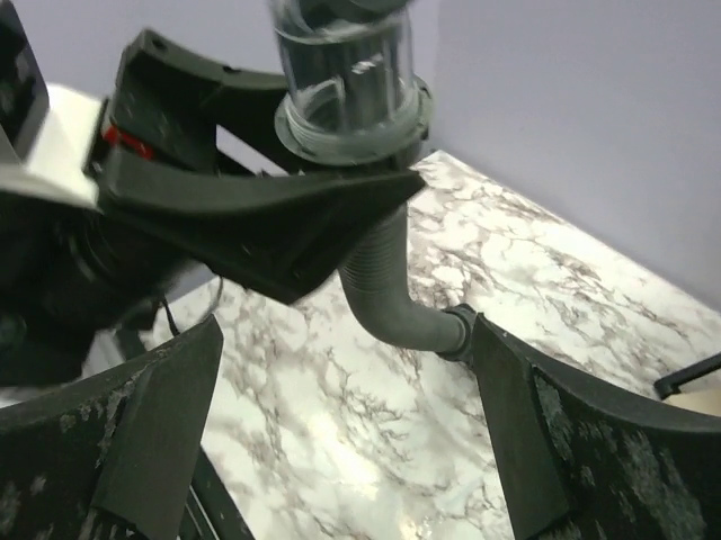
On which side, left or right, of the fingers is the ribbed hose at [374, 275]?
Right
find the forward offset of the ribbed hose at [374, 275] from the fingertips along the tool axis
84 millimetres
